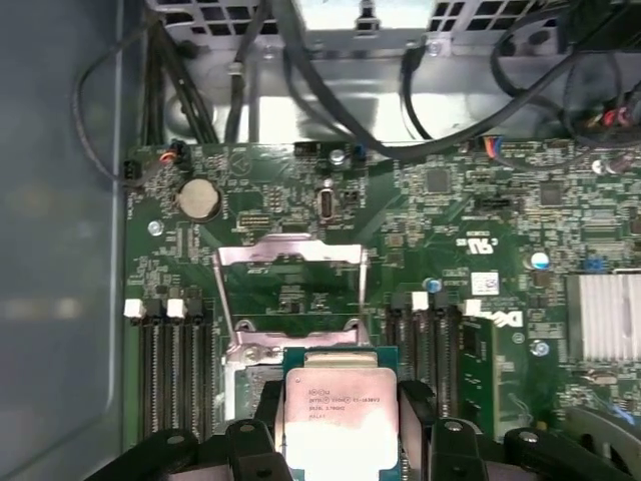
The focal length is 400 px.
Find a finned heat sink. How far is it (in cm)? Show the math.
Location: (607, 315)
Endpoints: (603, 275), (603, 360)
Size in the image = 360 − 275 = 85 px
Real size ≈ 4.1 cm
Depth = focal length × real size ÷ size in the image = 400 × 4.1 ÷ 85 = 19.3 cm
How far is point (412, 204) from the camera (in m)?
0.20
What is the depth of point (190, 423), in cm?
19.8
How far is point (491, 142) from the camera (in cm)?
18.8
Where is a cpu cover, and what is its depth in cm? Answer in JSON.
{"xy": [290, 249], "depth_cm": 20.2}
